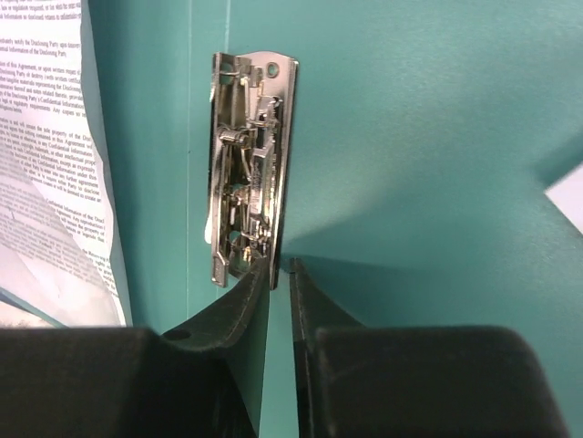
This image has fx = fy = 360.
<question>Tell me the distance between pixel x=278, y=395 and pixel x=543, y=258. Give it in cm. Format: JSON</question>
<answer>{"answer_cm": 13.4}</answer>
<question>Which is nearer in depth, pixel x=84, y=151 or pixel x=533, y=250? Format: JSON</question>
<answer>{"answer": "pixel x=533, y=250"}</answer>
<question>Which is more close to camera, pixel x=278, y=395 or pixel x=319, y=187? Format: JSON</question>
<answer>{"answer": "pixel x=319, y=187"}</answer>
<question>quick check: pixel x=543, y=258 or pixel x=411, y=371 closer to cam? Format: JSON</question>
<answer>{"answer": "pixel x=411, y=371"}</answer>
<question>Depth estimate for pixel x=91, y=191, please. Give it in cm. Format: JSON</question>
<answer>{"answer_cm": 21.0}</answer>
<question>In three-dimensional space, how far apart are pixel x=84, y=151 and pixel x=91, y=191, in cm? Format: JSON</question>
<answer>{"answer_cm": 2.4}</answer>
